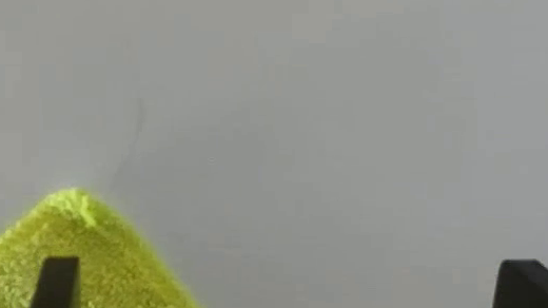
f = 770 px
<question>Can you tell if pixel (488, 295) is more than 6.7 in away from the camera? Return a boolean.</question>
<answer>True</answer>
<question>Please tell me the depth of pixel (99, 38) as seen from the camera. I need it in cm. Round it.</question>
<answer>20</answer>
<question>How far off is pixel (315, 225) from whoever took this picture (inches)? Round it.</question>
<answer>9</answer>
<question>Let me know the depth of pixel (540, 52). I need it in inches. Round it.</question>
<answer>8</answer>
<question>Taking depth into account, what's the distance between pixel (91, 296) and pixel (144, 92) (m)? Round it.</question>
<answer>0.06</answer>
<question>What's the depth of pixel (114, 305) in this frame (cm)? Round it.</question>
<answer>21</answer>
